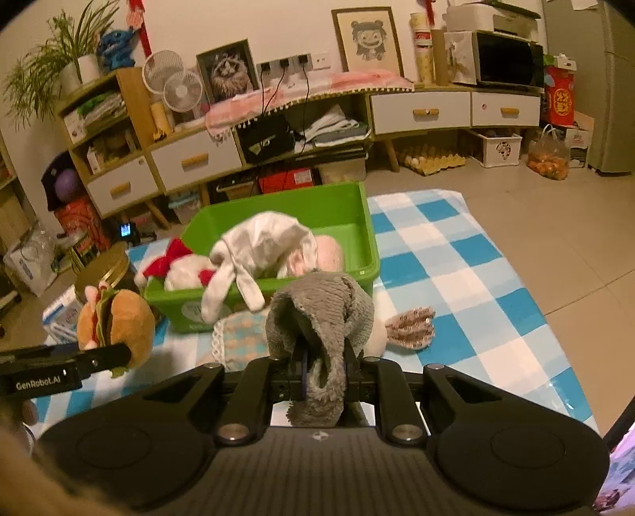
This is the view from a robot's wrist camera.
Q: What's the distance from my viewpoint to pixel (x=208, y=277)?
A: 28.4 centimetres
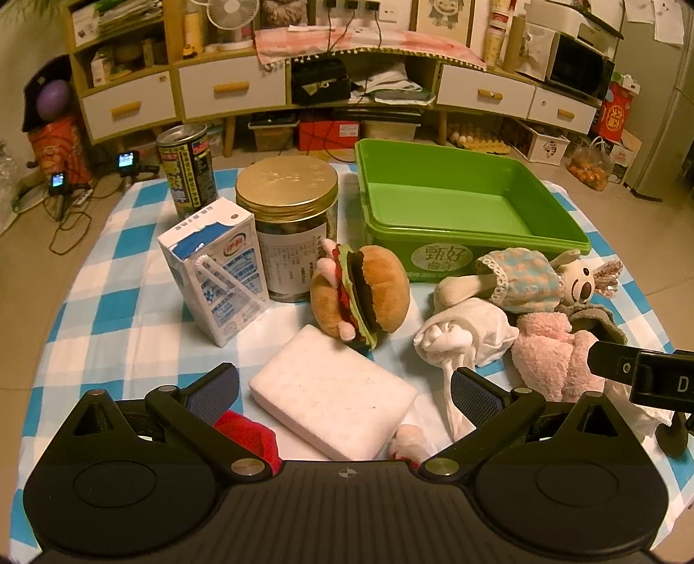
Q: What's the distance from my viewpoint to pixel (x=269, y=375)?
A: 21.4 centimetres
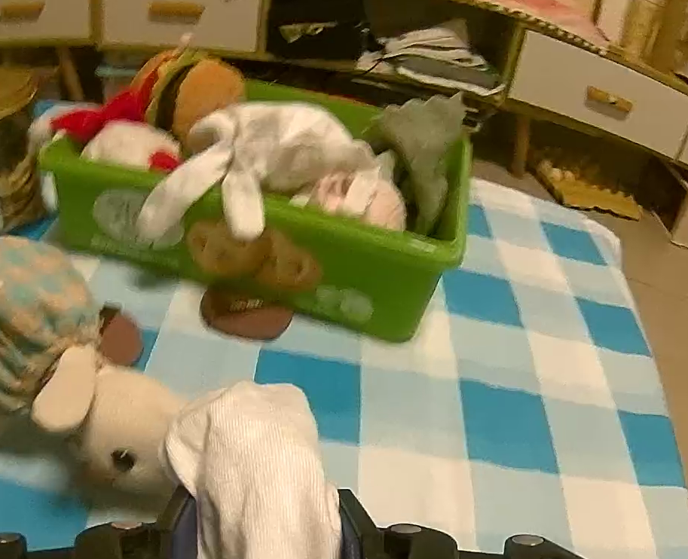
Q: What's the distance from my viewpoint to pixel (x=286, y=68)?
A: 120.6 centimetres
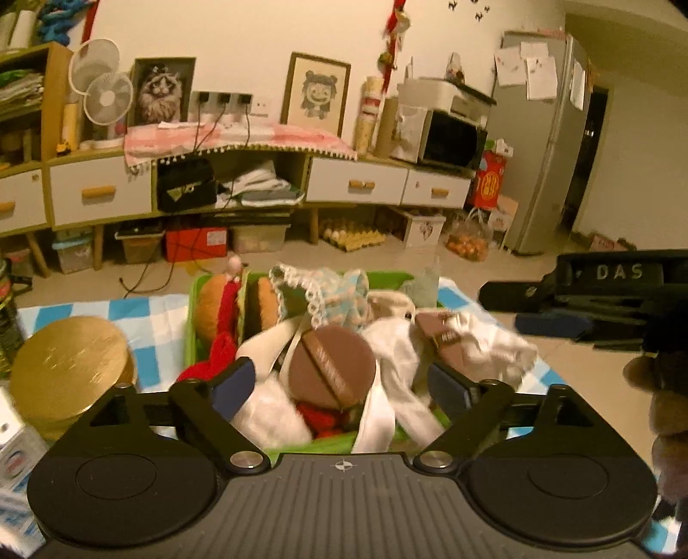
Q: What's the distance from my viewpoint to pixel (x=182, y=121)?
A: 98.9 centimetres
